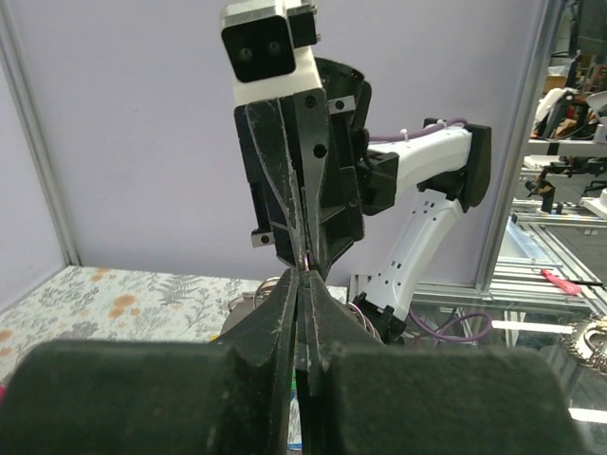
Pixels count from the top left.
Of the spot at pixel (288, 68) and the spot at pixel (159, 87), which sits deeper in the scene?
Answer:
spot at pixel (159, 87)
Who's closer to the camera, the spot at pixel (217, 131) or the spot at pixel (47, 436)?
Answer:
spot at pixel (47, 436)
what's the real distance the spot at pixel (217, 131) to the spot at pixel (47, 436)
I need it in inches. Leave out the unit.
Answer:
31.8
